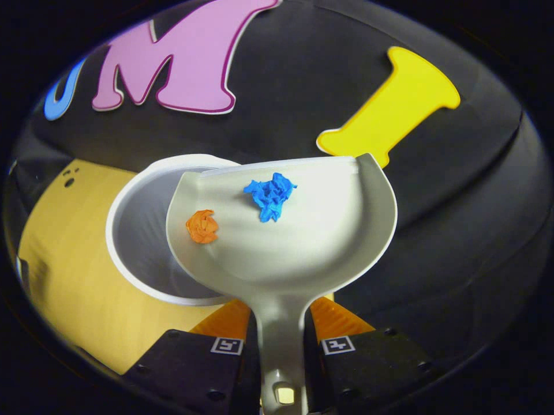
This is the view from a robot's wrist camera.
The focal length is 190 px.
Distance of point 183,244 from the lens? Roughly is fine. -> 14 cm
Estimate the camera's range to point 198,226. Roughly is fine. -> 17 cm
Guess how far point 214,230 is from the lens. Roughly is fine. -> 17 cm
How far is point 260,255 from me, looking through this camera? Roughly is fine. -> 16 cm
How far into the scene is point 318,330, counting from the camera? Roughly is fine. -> 8 cm
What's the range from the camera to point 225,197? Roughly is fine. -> 18 cm
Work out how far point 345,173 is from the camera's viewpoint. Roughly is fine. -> 18 cm
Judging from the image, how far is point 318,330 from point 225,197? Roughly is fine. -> 16 cm
